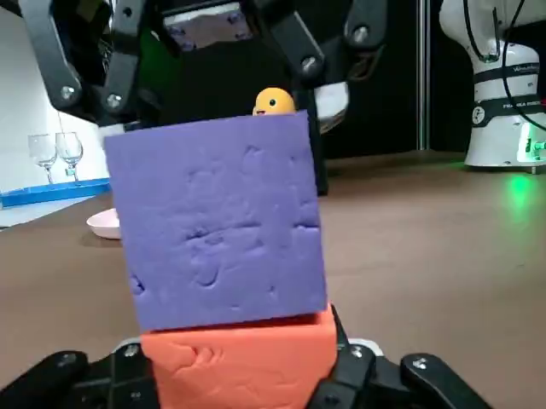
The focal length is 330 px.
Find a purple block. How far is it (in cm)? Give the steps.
Location: (215, 196)
Opposite edges: (204, 122), (230, 322)
Size in the image = √((230 − 204)² + (322 − 122)²) = 202 px
True size ≈ 5.7 cm
Distance from the camera = focal length × true size / size in the image = 330 × 5.7 / 202 = 9.3 cm
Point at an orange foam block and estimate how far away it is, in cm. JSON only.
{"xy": [266, 364], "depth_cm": 9.9}
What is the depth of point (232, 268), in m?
0.095
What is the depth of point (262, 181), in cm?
9.1
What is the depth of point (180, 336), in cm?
9.8
